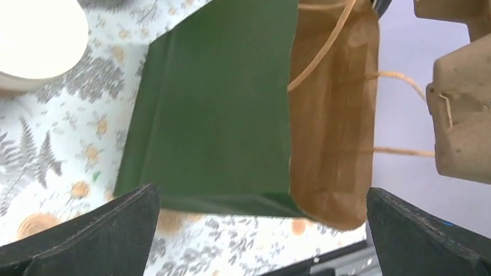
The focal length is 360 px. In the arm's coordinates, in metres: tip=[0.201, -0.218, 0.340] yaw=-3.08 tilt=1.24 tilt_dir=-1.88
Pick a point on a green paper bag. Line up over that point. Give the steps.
Green paper bag: at (229, 143)
Where the gripper would land: (40, 211)
Gap right in the picture ≈ 0.073 m
Gap up in the picture ≈ 0.052 m
Picture right, in the arm's axes = (cos(yaw), sin(yaw)) = (cos(-3.08), sin(-3.08)) = (-0.998, -0.062)
Picture up, in the arm's axes = (-sin(yaw), cos(yaw)) = (0.062, -0.998)
Move = gap right × picture right + gap up × picture up = 0.073 × (-0.998, -0.062) + 0.052 × (0.062, -0.998) = (-0.070, -0.056) m
Target = tip + move = (0.201, -0.218) + (-0.070, -0.056) = (0.131, -0.274) m
Distance to move = √((-0.070)² + (-0.056)²) = 0.090 m
Lined up before the move (within 0.02 m)? 0.090 ≥ 0.02, so no
